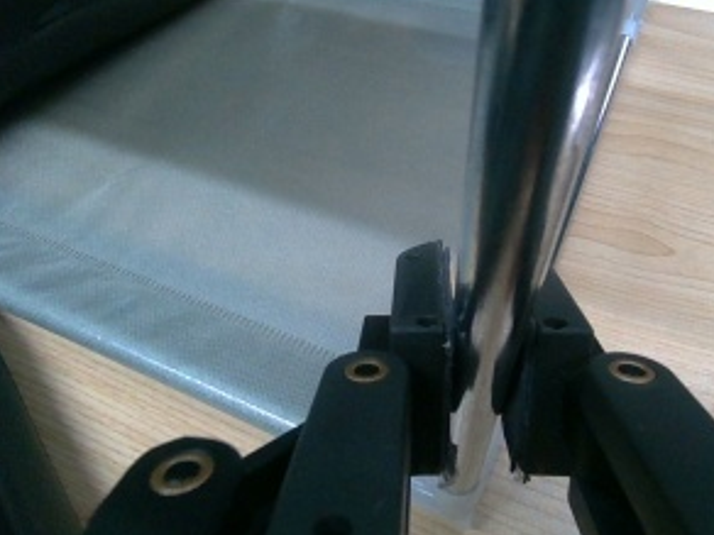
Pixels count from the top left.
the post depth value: 4.9 cm
